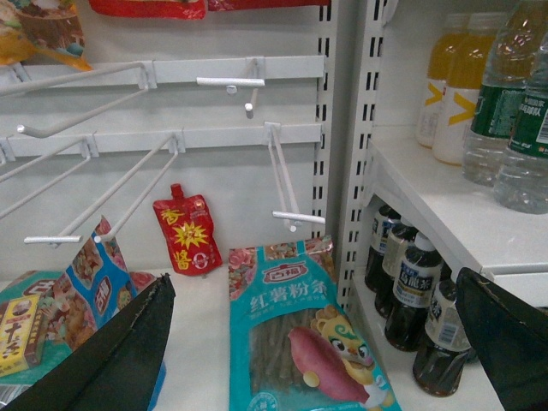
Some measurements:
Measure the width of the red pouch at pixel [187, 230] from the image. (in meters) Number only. 0.09
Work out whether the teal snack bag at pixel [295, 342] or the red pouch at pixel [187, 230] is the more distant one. red pouch
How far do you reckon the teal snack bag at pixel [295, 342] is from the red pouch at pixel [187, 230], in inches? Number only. 11
